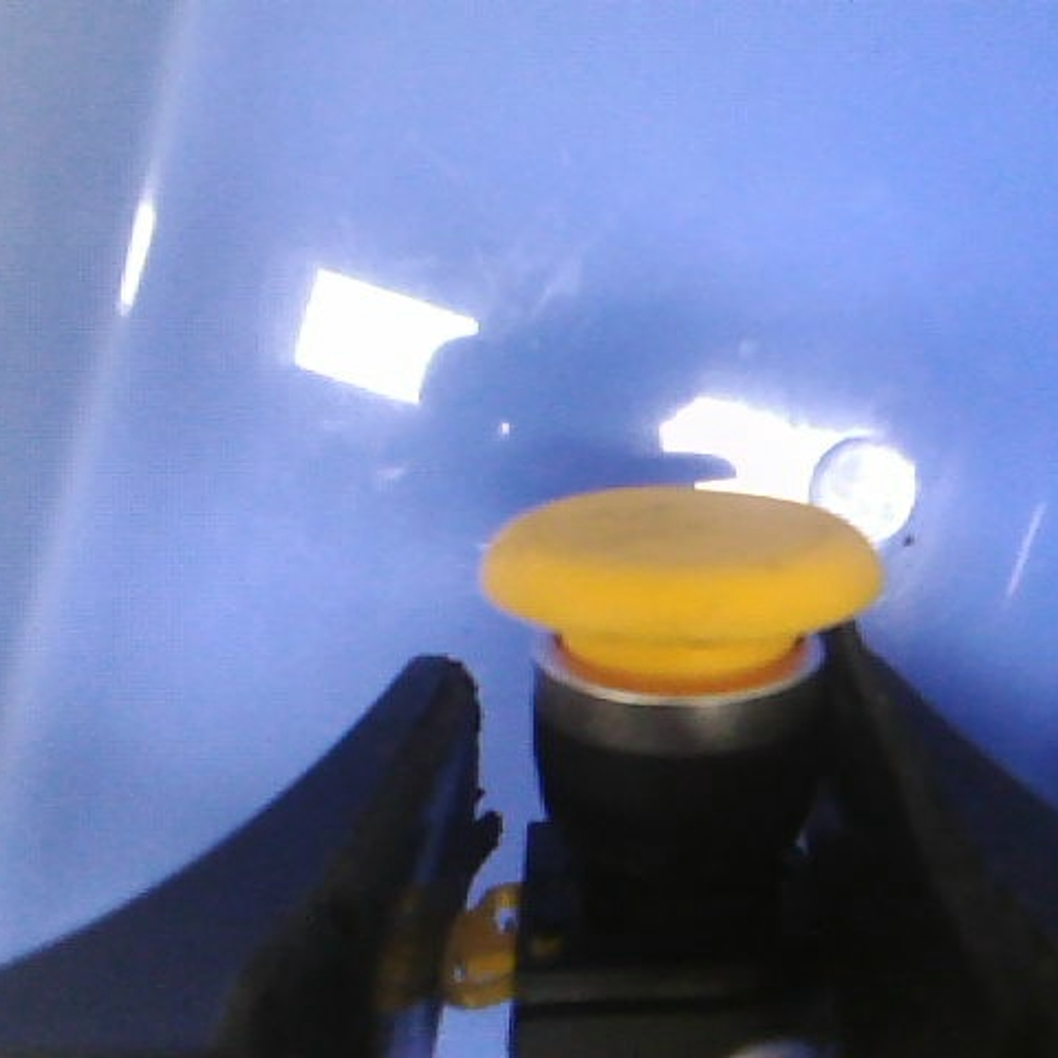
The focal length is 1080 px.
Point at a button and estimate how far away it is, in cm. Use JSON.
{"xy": [684, 578], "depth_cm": 10.3}
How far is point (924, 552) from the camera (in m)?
0.16
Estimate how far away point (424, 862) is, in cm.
10.2
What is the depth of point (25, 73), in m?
0.13
